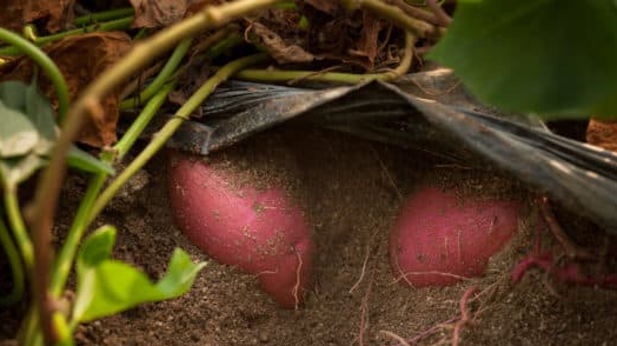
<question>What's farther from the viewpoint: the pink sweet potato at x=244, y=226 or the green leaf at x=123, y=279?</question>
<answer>the pink sweet potato</answer>
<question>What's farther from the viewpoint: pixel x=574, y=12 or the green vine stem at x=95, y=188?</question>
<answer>the green vine stem at x=95, y=188</answer>
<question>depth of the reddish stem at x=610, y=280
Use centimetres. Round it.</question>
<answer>60 centimetres</answer>
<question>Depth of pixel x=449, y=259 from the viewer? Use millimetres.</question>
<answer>678 millimetres</answer>
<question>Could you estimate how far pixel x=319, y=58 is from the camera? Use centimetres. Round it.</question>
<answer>68 centimetres</answer>
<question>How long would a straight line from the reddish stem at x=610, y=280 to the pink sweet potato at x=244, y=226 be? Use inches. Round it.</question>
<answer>10 inches</answer>
